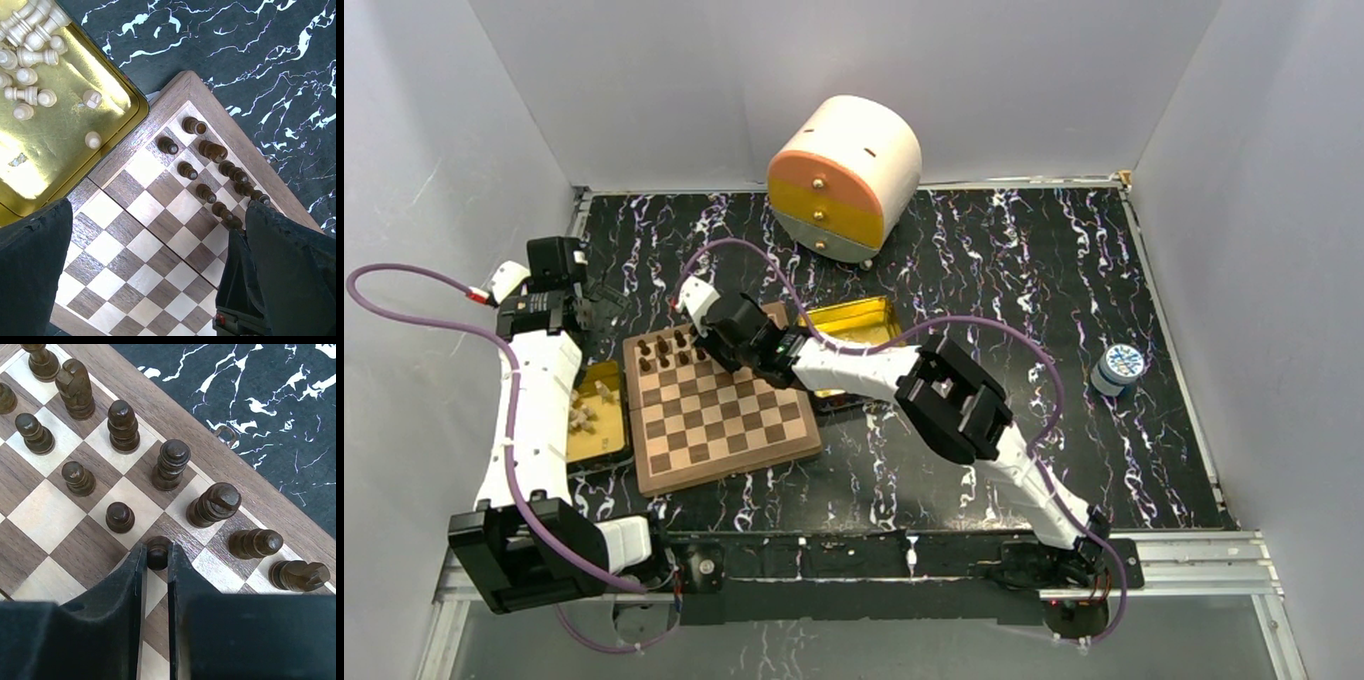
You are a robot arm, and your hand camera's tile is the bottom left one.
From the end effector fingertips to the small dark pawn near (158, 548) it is 0.4 centimetres.
